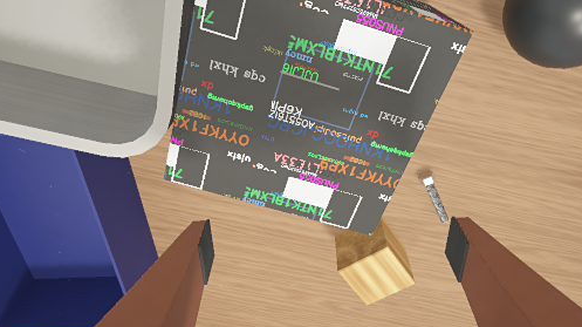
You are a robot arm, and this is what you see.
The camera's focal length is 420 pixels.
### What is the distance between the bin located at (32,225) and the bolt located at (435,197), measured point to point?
29.7cm.

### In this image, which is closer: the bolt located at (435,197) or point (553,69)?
Point (553,69).

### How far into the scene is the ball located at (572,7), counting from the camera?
17.9cm.

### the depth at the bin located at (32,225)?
31.7cm.

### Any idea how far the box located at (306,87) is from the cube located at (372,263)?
14.4cm.

